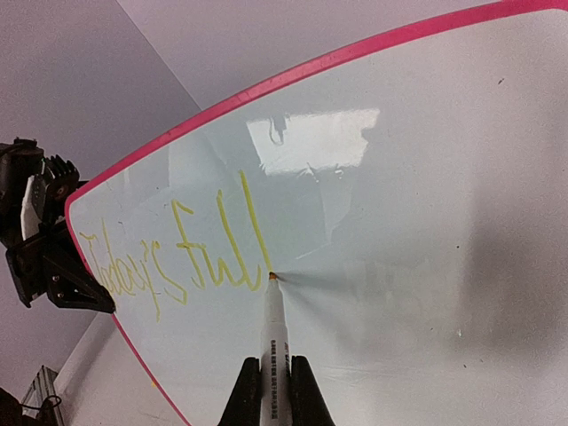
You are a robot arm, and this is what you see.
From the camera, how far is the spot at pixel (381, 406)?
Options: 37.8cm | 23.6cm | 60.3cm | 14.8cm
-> 14.8cm
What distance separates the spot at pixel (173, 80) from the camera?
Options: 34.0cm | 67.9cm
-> 67.9cm
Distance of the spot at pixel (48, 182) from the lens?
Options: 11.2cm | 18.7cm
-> 18.7cm
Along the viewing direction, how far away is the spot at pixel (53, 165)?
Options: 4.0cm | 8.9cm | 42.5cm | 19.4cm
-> 19.4cm
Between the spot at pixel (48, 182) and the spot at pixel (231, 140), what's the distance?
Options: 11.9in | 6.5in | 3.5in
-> 6.5in
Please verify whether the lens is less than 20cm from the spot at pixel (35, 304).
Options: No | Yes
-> No
